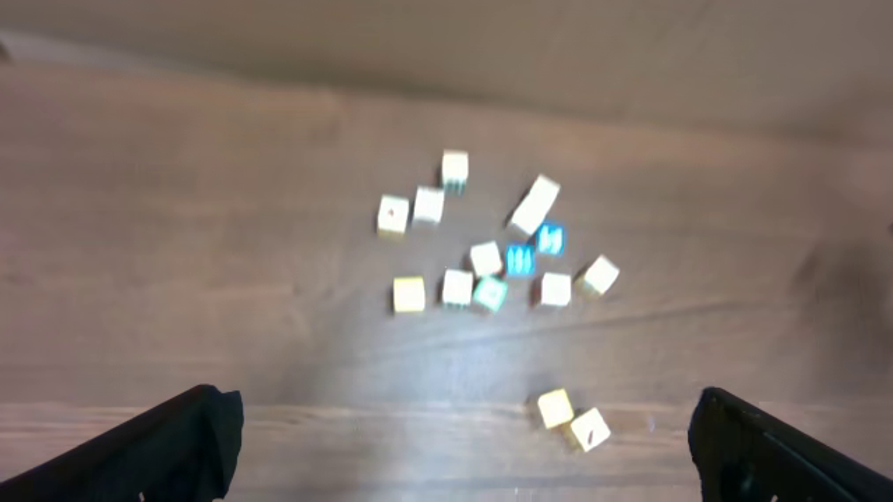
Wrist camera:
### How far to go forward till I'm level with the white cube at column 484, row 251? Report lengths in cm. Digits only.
37.7

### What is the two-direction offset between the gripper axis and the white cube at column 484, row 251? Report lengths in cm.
4.0 right, 14.7 down

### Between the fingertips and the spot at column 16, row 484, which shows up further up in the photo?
the fingertips

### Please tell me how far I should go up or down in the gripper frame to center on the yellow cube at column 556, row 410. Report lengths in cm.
27.2 down

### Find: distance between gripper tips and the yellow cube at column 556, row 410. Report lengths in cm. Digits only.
39.7

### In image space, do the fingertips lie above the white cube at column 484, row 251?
no

